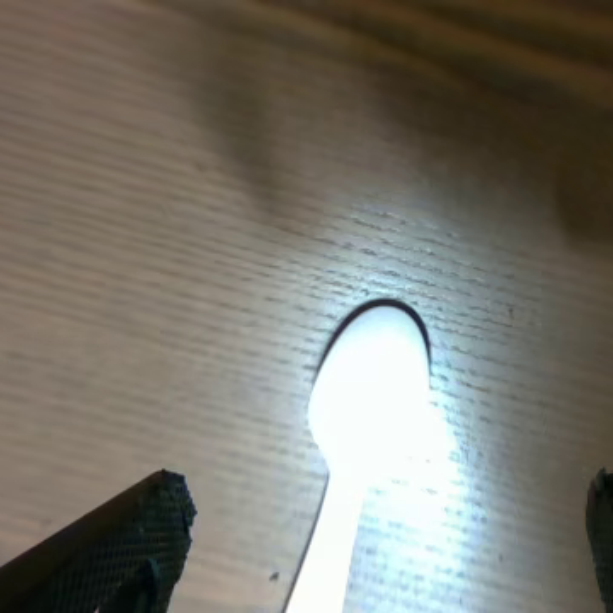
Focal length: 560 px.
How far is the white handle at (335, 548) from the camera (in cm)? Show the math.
Actual size ≈ 1.5 cm
Edges: (310, 540), (352, 554)
Apparent size = √((352 − 310)² + (554 − 540)²) = 44 px
Depth = focal length × actual size / apparent size = 560 × 1.5 / 44 = 19.1 cm
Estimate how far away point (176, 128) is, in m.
0.143
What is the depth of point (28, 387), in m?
0.174
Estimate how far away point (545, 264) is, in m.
0.150
